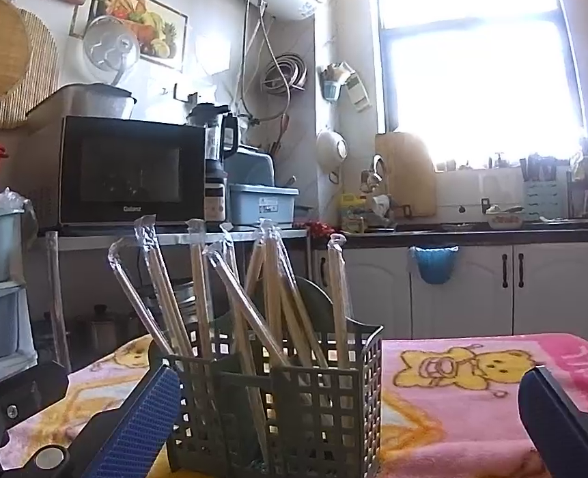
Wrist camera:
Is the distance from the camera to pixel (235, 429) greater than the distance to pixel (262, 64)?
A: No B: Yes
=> A
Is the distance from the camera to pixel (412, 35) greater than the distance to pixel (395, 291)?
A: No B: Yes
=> B
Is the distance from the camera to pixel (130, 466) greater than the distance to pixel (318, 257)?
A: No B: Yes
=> A
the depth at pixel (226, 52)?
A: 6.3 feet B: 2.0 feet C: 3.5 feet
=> A
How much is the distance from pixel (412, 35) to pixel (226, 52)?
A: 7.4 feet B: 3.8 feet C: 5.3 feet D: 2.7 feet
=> B
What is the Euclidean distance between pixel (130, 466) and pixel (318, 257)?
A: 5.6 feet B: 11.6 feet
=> A
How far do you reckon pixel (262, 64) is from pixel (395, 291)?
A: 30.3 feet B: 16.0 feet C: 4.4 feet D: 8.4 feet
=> C
